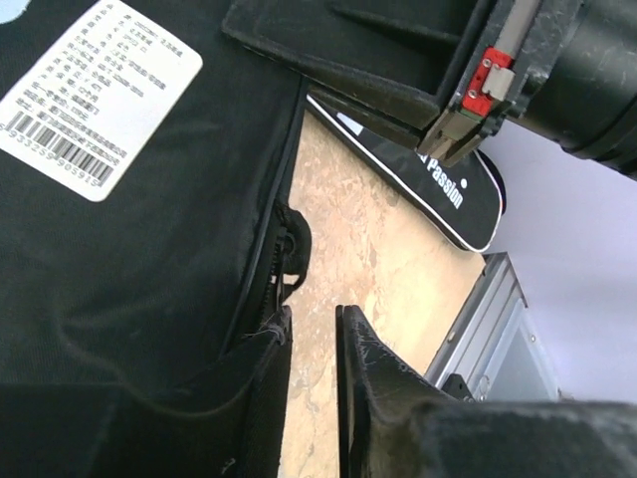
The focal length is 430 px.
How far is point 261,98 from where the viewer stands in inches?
5.99

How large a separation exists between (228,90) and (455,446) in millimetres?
141

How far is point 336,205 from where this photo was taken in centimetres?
38.7

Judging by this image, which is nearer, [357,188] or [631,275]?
[357,188]

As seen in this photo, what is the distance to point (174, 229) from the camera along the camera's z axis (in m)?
0.137

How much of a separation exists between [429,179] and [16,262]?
380mm

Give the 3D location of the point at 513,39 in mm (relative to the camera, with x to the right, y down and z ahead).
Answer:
(57, -58, 121)

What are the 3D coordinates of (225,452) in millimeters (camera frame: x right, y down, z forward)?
(-12, 27, 55)

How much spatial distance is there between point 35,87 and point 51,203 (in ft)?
0.110

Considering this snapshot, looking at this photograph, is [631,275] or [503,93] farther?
[631,275]

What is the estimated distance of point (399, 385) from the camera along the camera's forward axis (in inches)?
3.27

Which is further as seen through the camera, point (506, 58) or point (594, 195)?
point (594, 195)

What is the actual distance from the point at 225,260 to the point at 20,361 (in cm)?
6.2

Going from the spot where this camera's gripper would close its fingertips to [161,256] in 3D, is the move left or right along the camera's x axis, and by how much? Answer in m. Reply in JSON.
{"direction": "left", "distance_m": 0.050}

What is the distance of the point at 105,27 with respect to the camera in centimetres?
13.6

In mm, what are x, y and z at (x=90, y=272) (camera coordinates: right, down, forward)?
(-68, 10, 131)

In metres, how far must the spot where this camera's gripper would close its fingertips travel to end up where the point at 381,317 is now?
0.275

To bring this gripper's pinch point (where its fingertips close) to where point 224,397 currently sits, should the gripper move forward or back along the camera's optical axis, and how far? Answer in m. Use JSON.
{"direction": "back", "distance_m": 0.073}

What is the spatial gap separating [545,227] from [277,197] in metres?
0.474

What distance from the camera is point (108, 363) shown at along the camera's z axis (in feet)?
0.430

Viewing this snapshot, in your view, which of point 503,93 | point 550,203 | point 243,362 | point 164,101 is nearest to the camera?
point 243,362

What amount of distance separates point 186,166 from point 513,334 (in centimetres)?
55.3

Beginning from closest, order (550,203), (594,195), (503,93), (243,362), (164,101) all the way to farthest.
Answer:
(243,362) < (503,93) < (164,101) < (594,195) < (550,203)

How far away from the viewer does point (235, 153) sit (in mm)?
148

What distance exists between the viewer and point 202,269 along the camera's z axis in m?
0.140

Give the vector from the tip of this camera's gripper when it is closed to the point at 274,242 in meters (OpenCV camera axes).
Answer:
(-0.017, -0.025, 0.002)

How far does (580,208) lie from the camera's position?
0.477m
